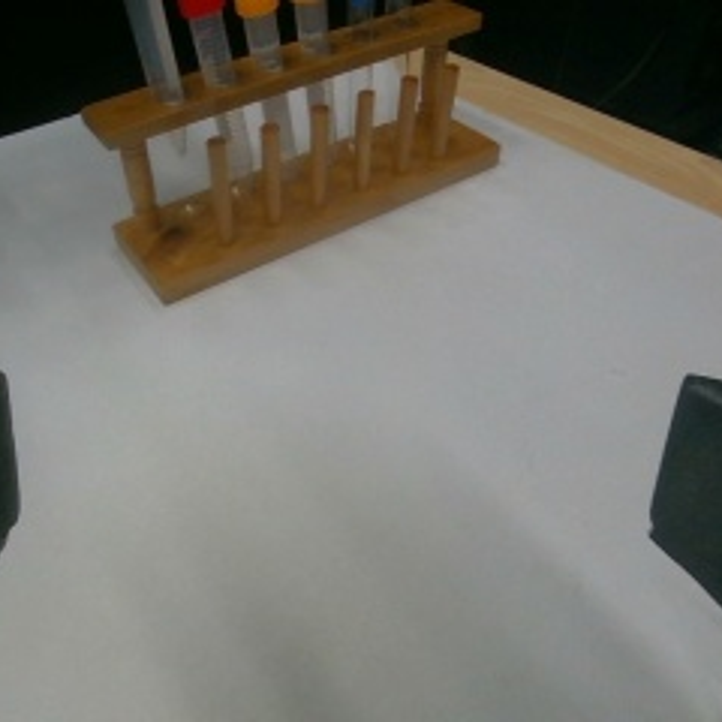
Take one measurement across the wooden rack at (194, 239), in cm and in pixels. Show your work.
Physical size ≈ 19.6 cm
Opposite edges: (134, 201), (454, 104)
Size in pixels = sqrt((454 - 134)^2 + (201 - 104)^2) = 334 px
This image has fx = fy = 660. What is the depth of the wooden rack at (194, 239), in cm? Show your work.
Distance = focal length * physical size / size in pixels = 660 * 19.6 / 334 = 38.7 cm
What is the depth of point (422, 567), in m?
0.237
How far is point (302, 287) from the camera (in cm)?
35.0
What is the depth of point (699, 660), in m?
0.208
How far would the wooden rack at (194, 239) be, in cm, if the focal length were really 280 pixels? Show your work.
Distance = focal length * physical size / size in pixels = 280 * 19.6 / 334 = 16.4 cm
